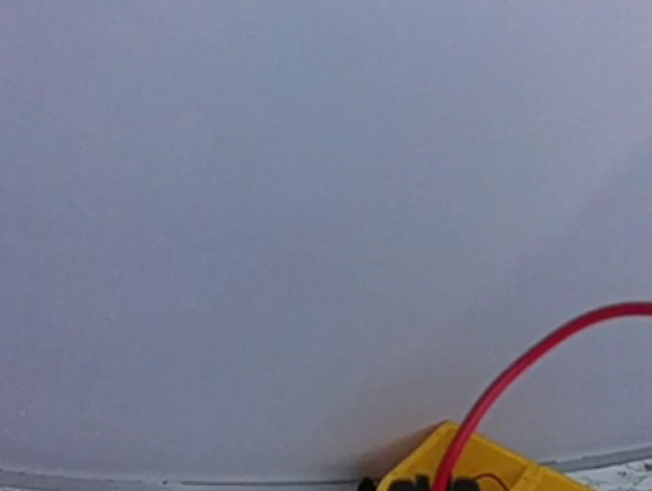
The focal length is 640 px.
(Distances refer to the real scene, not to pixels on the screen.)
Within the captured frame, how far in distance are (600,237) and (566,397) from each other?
225 mm

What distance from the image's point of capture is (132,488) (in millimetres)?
645

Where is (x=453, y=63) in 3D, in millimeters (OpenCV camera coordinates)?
(110, -159, 535)

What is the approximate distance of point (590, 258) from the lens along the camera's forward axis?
0.663 metres

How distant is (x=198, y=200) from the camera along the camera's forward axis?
54.9 centimetres

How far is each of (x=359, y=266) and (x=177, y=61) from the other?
25.3cm

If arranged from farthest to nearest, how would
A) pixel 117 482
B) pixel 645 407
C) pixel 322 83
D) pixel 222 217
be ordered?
pixel 645 407 → pixel 117 482 → pixel 222 217 → pixel 322 83

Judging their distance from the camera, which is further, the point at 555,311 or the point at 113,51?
the point at 555,311

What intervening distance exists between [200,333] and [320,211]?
0.167 metres

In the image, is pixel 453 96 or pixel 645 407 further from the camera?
pixel 645 407

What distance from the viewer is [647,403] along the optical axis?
0.804m

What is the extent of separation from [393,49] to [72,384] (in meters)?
0.444

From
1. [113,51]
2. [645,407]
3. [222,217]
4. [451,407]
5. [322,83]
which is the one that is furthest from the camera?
[645,407]

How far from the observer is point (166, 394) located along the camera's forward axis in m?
0.630

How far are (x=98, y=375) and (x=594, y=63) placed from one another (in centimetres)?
57.4

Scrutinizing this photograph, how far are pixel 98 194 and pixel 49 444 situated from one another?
296 millimetres

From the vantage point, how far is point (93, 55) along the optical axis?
0.477 metres

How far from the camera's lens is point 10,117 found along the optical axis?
1.587 ft

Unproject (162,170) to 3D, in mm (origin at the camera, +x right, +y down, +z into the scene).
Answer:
(-139, -61, 530)

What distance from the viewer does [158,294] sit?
0.580 m

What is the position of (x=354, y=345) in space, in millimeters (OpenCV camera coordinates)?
(27, 101, 647)

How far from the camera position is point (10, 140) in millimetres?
492

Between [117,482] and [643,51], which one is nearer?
[643,51]
